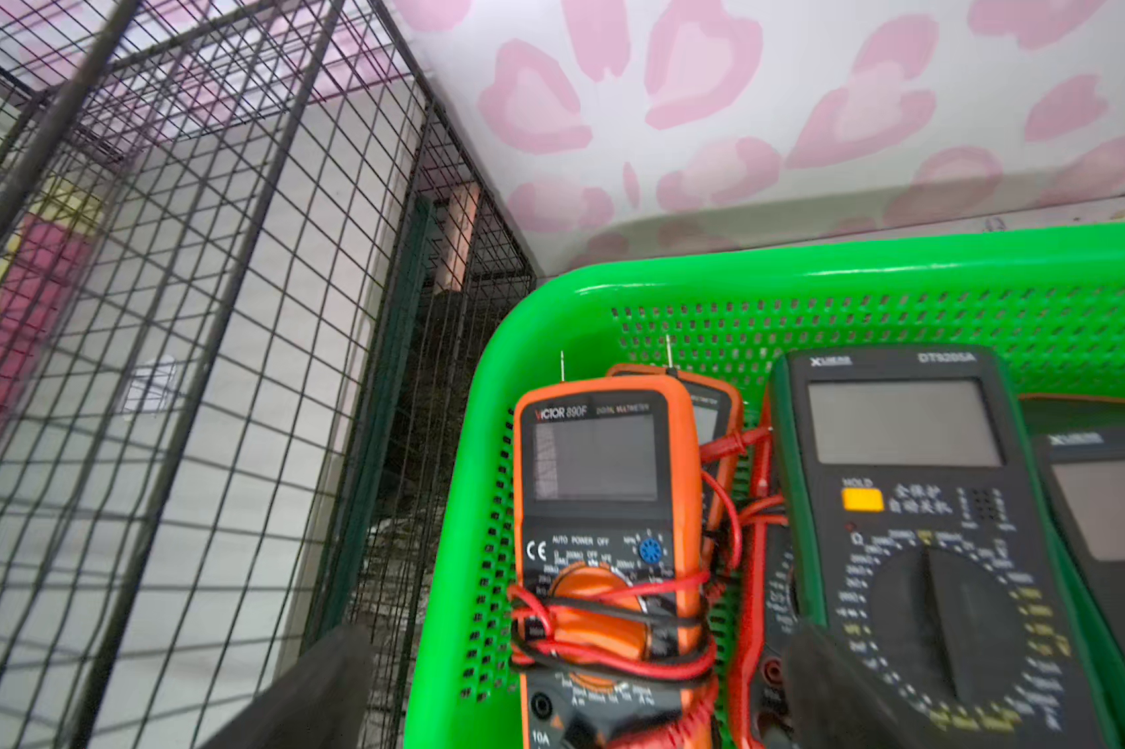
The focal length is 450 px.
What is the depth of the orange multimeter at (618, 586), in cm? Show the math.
Actual span ~ 7.6 cm
Edge pixels: (511, 592), (704, 582)
Span in pixels = sqrt((704 - 511)**2 + (592 - 582)**2) = 193 px
Distance = focal length * actual span / span in pixels = 450 * 7.6 / 193 = 17.7 cm
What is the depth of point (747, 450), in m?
0.238
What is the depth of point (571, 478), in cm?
18.8
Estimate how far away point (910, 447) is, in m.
0.170
